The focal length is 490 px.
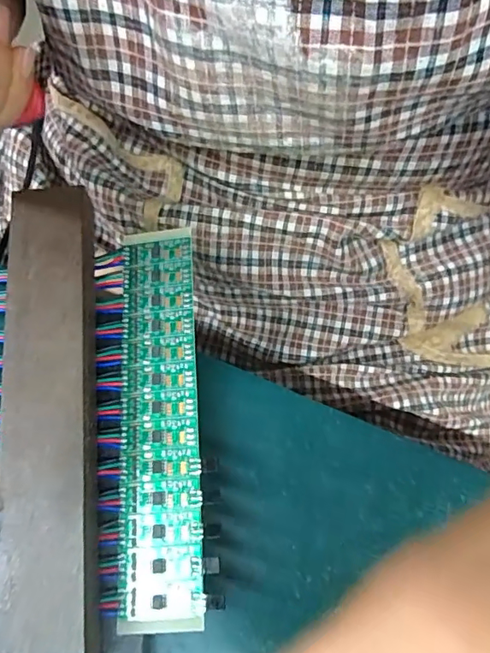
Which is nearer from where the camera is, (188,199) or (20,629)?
(20,629)

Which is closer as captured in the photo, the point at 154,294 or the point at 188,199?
the point at 154,294

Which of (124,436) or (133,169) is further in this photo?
(133,169)

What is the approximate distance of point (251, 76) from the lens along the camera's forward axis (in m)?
0.185

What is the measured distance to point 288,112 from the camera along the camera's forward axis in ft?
0.649

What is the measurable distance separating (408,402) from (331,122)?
0.179m

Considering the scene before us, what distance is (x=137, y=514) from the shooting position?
0.192 metres

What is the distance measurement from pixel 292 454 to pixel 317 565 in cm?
4.6

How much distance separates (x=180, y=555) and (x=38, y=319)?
10.7 cm

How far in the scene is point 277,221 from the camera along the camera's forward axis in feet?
0.869

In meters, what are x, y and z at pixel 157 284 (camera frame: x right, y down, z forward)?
(-0.040, -0.019, 0.225)

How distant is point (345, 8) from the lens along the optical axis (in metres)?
0.158

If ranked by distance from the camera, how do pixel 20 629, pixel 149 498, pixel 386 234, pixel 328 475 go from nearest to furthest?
pixel 20 629 < pixel 149 498 < pixel 328 475 < pixel 386 234

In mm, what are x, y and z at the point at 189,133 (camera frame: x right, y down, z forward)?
(-24, -85, 220)

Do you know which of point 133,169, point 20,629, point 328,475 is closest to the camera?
point 20,629

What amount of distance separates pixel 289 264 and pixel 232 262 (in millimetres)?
33

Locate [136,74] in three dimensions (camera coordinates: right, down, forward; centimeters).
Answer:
(-4.5, -10.4, 20.7)

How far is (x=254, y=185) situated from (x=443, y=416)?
7.18 inches

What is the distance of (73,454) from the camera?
0.596 ft

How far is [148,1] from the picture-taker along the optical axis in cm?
17.9

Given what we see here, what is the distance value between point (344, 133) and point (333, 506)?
15.6cm

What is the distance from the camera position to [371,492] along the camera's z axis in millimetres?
215

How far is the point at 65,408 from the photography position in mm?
188
